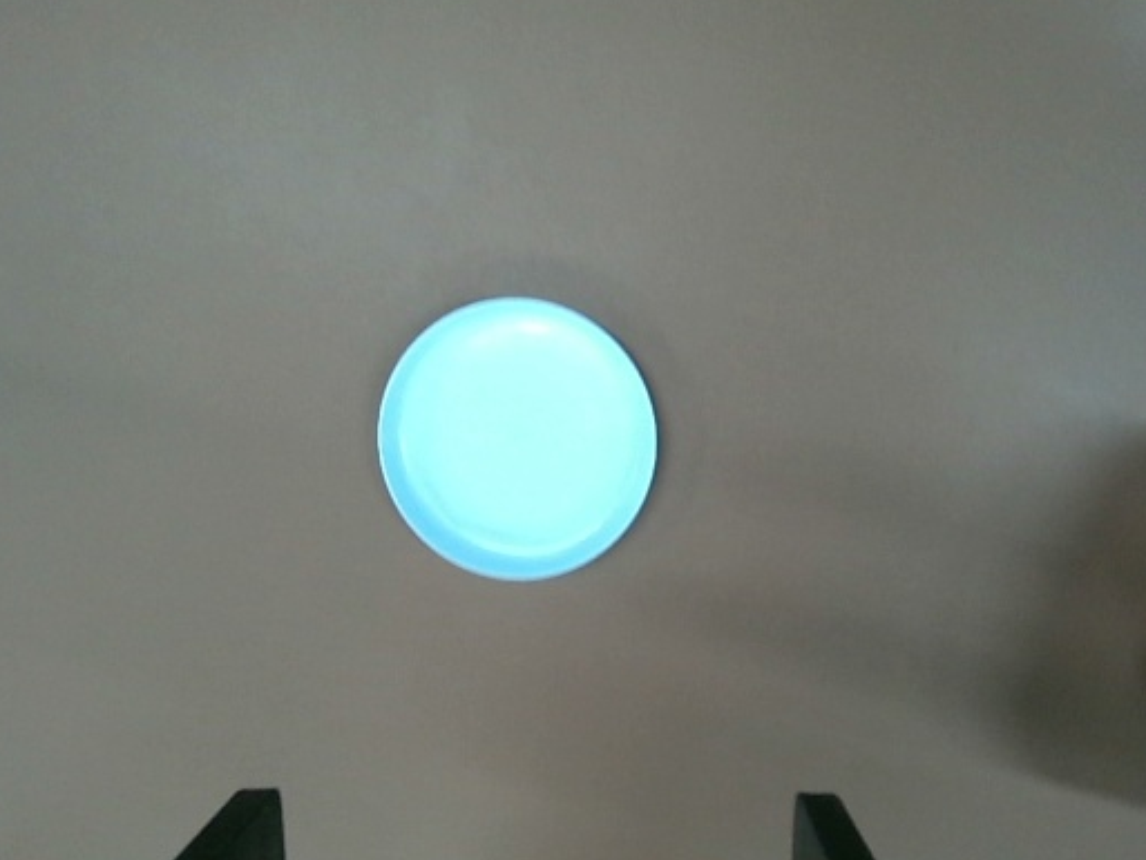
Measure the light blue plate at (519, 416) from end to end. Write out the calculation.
Physical size ≈ 18.7 cm
Endpoints: (417, 339), (618, 540)
Apparent size = √((618 − 417)² + (540 − 339)²) = 284 px
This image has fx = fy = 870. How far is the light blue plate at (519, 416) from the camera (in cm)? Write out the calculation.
Distance = focal length × physical size / apparent size = 870 × 18.7 / 284 = 57.3 cm
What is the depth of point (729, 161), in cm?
54.4
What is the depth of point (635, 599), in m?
0.608
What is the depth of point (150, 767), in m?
0.665
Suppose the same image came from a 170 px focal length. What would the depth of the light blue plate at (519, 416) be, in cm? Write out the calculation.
Distance = focal length × physical size / apparent size = 170 × 18.7 / 284 = 11.2 cm
